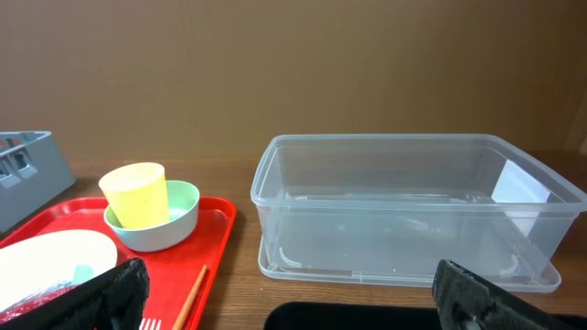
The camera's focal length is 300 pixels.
Query: How far off are the gripper fingertips from the yellow cup, in centimetres? Return JSON.
Result: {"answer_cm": 33.0}
Query: Forward distance along the tool axis, fingertips to the bowl at (158, 237), in centimetres? Return JSON.
Result: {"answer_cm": 21.5}
Query: Should the end effector go left or right so it's aligned with the bowl at (158, 237)? Return JSON.
Result: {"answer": "left"}
